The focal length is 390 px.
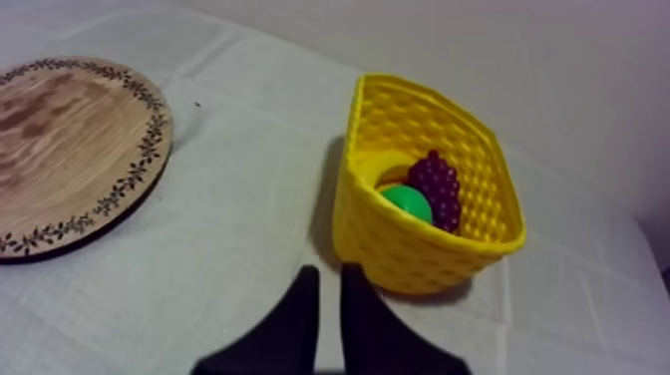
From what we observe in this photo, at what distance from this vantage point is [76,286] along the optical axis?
23.5cm

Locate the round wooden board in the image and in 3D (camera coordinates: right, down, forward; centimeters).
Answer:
(69,130), at (-28.8, -6.1, 32.5)

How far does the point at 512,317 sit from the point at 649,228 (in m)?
0.642

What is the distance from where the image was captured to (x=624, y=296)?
19.24 inches

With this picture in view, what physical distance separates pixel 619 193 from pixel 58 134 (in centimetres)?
95.9

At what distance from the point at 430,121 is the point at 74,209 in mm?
384

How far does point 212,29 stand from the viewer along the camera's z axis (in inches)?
21.89

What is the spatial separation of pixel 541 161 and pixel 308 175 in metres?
0.479

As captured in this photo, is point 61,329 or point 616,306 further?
point 616,306

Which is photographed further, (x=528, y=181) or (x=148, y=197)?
(x=528, y=181)

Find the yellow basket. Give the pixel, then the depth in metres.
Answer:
(399, 249), 0.298 metres

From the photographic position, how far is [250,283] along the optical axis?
0.987 feet

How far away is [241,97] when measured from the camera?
1.523 ft

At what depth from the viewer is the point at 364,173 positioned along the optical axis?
41.4 cm

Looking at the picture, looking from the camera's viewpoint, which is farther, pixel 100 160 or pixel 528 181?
pixel 528 181

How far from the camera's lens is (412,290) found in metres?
0.335

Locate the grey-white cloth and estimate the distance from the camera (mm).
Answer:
[240,219], 339 mm

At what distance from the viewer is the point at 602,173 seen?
0.663 m

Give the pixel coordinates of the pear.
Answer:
(408, 202)

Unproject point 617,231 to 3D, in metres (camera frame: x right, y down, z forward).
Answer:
(0.534, 0.084, 0.623)

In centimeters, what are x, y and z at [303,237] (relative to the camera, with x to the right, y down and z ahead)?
(-3.9, 4.5, 35.3)
